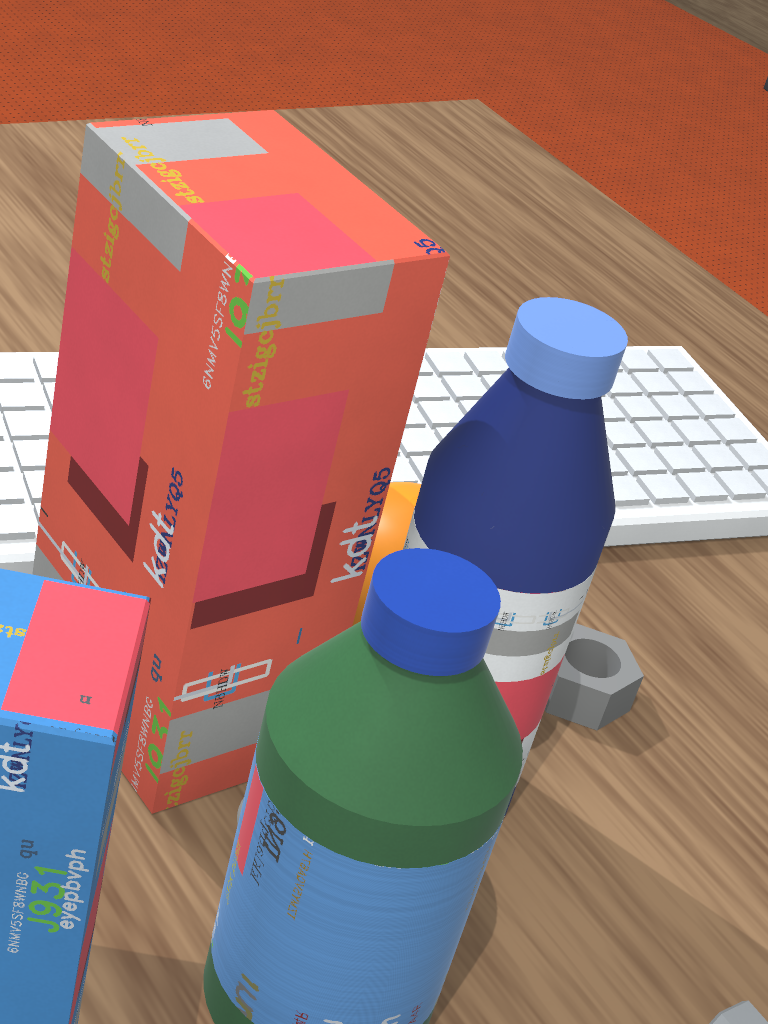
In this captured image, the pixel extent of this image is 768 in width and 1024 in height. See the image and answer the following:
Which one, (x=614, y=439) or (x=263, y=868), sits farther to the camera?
(x=614, y=439)

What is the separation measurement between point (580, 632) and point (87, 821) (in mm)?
334

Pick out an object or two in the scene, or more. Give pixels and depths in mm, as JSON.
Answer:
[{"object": "nut", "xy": [594, 679], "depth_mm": 572}, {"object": "bottle", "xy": [369, 810], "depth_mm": 381}]

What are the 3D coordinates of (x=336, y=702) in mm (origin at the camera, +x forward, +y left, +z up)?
(386, 11, -44)

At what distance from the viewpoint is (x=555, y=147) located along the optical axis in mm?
3210

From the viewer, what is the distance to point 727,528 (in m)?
0.69

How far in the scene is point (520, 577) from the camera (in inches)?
17.93

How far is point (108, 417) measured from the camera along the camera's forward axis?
0.47m

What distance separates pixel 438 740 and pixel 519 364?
0.11 m

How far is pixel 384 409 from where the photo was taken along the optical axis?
0.45 metres

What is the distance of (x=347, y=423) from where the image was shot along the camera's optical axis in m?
0.45

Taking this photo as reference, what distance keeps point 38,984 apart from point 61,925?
0.056 ft

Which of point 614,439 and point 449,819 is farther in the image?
point 614,439

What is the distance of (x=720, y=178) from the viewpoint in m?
3.26

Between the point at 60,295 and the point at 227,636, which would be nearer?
the point at 227,636

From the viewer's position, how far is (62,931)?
0.967 feet

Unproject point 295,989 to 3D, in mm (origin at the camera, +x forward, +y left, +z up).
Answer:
(418, 22, -119)

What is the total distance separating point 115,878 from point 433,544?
13.3 centimetres
